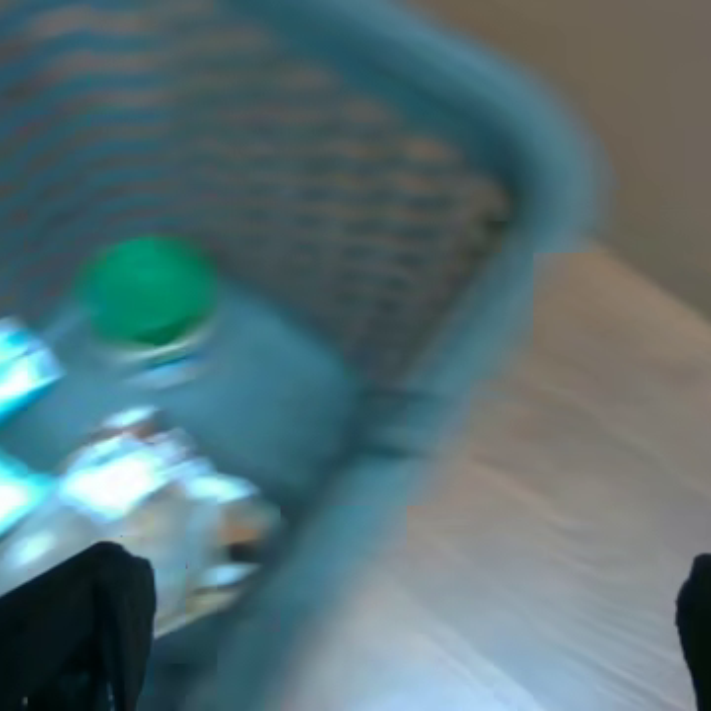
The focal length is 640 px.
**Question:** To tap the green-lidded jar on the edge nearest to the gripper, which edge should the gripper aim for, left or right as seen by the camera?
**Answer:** Right

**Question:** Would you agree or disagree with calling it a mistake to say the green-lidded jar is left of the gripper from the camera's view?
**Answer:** Disagree

